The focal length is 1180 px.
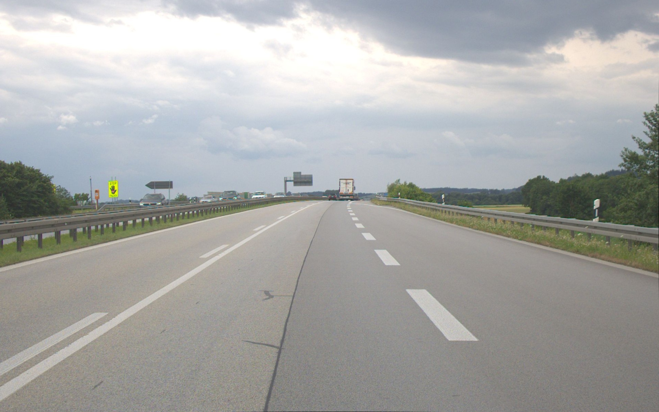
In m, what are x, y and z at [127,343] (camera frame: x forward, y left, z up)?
(11.30, 1.92, -1.35)

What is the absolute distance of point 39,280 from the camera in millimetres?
18124

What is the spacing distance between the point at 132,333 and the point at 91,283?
20.1 ft

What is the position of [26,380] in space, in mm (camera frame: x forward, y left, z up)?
(9008, 2302, -1363)

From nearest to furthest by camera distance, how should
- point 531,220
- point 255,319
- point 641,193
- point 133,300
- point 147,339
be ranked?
point 147,339 < point 255,319 < point 133,300 < point 531,220 < point 641,193

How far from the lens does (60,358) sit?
33.3ft

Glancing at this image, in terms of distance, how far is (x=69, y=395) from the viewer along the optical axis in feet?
27.6

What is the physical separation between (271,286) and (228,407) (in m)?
9.71

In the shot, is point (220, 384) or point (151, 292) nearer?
point (220, 384)

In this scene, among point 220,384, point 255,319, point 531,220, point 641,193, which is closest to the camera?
point 220,384

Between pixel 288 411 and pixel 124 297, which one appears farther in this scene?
pixel 124 297

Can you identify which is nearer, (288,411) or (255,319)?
(288,411)

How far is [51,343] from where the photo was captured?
11.1m

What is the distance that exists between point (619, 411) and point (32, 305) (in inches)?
340

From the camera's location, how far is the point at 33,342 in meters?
11.1

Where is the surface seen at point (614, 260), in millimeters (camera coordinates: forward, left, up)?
(25140, -6136, -1237)

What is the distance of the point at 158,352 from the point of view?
10610 mm

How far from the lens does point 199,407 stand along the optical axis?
7.96 m

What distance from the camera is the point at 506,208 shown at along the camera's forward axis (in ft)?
145

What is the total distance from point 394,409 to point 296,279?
1142 cm

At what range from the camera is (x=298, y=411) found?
7881 mm

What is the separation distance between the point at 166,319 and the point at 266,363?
3356 mm

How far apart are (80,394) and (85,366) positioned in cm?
128
